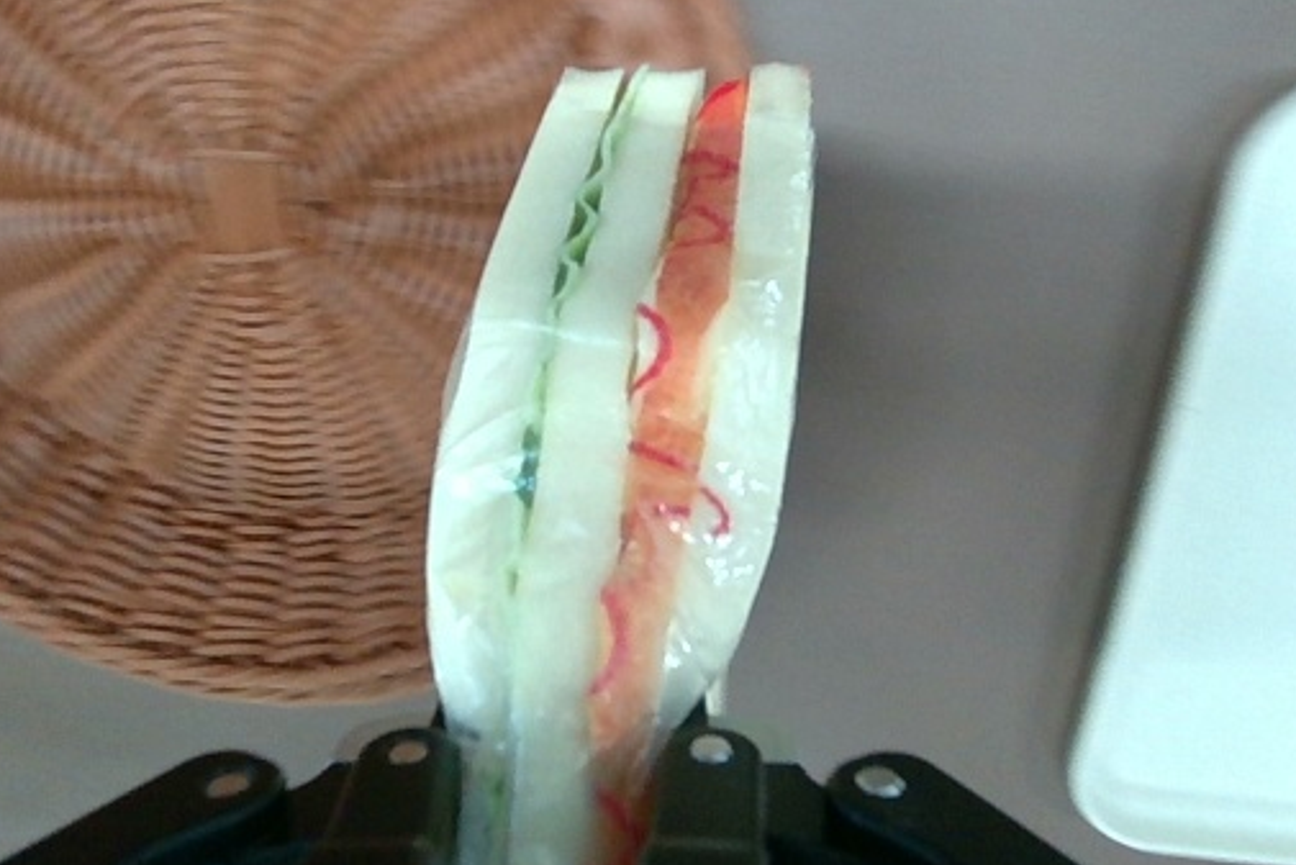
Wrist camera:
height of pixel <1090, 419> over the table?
0.0 centimeters.
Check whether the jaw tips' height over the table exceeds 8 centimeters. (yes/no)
Yes.
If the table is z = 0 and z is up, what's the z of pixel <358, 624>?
3.9 centimeters.
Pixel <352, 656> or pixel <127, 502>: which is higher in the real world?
Pixel <352, 656>.
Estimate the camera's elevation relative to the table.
29.2 centimeters.
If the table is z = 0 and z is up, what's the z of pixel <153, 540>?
2.2 centimeters.
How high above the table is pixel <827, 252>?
0.0 centimeters.
